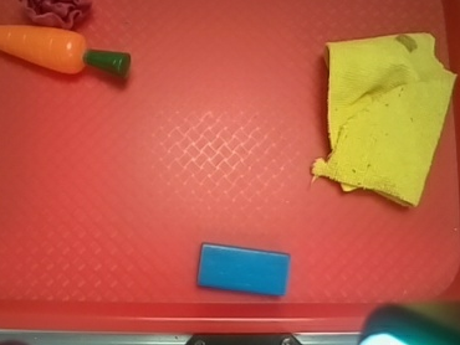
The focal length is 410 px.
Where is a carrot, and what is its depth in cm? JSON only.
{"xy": [55, 49], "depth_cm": 27.9}
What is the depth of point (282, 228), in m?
0.292
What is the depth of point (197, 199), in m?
0.291
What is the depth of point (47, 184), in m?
0.289
